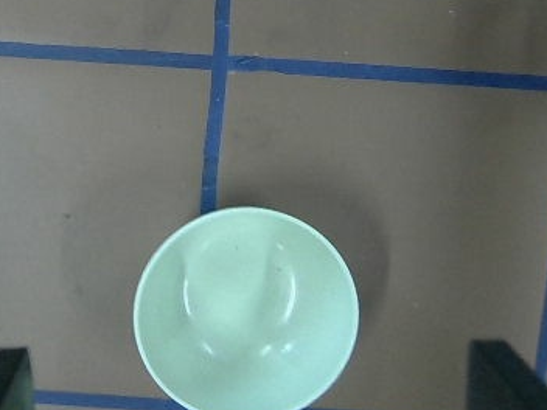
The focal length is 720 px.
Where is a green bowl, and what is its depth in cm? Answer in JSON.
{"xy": [244, 306], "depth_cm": 47.8}
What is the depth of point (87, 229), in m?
0.481
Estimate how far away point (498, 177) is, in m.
0.477
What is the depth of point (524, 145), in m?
0.475
